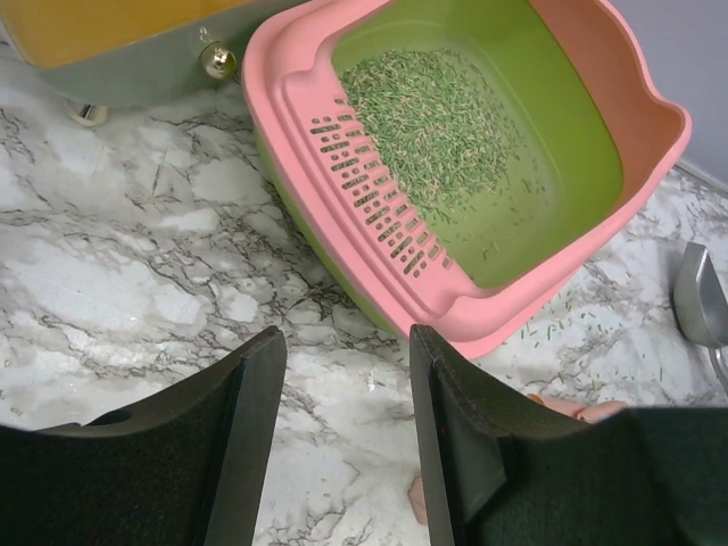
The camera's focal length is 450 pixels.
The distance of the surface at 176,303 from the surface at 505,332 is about 23.6 centimetres.
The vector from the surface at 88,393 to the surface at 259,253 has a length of 14.6 centimetres.
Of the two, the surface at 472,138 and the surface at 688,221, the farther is the surface at 688,221.
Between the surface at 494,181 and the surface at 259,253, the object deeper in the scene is the surface at 494,181.
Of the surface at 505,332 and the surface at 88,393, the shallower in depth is the surface at 88,393.
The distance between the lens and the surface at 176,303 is 30.8 centimetres.
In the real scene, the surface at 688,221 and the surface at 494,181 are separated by 39.6 centimetres, point to point.
